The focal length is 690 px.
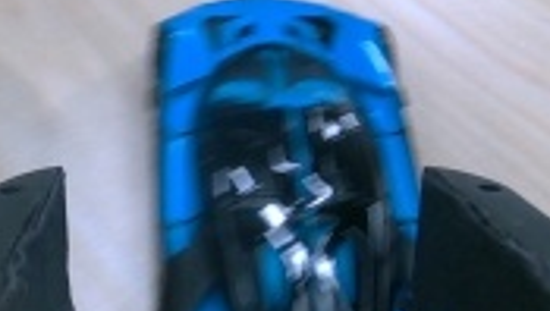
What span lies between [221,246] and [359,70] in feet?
0.224

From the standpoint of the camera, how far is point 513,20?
241mm

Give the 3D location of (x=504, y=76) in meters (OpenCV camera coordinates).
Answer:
(0.070, -0.024, 0.225)

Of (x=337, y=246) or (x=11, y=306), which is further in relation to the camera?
(x=337, y=246)

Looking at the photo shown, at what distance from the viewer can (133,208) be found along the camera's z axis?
18.0cm

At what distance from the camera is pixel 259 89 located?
0.177 metres

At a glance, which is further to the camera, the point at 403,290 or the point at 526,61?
the point at 526,61

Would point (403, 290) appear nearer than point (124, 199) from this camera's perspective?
Yes

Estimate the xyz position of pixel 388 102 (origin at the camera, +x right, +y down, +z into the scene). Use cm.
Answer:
(2.8, -1.4, 18.1)

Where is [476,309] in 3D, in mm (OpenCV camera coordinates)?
(23, 18, 82)

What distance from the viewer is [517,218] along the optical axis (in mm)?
82

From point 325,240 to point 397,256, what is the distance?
0.052 ft

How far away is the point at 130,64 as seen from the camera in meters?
0.212

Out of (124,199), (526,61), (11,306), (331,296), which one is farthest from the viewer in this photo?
(526,61)

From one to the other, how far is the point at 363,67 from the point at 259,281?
0.073 meters

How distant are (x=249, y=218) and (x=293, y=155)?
0.76 inches

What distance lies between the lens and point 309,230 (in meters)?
0.145

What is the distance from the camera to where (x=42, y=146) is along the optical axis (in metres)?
0.190

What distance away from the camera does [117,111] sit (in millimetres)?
200

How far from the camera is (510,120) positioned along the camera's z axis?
213 millimetres

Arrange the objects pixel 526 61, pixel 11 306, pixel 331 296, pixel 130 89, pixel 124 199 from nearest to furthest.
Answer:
pixel 11 306 → pixel 331 296 → pixel 124 199 → pixel 130 89 → pixel 526 61

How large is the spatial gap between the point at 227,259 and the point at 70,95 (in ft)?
0.290

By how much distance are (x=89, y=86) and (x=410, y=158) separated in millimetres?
98
